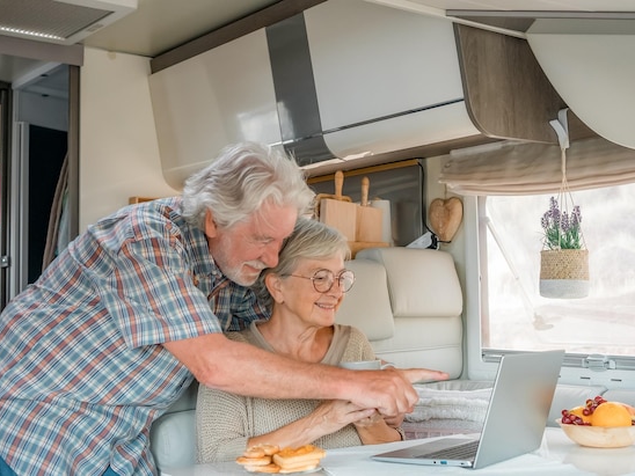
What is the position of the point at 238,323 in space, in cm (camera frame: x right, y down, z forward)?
(-21, 23, 230)

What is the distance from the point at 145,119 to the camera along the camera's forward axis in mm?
3841

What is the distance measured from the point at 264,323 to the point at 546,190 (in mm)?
1423

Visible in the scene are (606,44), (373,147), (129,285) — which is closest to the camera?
(129,285)

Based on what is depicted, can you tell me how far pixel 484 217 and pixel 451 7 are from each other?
4.21 feet

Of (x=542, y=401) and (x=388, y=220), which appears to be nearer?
(x=542, y=401)

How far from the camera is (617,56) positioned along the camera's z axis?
245 cm

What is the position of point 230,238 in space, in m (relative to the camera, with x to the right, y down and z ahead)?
(-0.20, 0.00, 1.98)

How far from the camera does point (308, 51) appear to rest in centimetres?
305

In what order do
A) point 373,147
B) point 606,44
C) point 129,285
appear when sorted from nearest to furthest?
point 129,285 < point 606,44 < point 373,147

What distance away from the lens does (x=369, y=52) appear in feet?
9.26

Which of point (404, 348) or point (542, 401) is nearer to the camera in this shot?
point (542, 401)

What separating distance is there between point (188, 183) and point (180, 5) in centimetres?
138

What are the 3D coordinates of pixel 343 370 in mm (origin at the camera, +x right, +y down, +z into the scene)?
(55, 276, 1798)

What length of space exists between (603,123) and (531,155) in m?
0.68

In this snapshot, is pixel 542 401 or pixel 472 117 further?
pixel 472 117

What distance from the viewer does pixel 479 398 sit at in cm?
266

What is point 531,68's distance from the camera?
2.80m

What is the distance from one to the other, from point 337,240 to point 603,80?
98cm

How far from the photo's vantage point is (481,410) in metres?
2.58

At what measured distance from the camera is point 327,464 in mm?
1784

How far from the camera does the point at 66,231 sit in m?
3.71

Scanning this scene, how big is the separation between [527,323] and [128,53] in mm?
2062
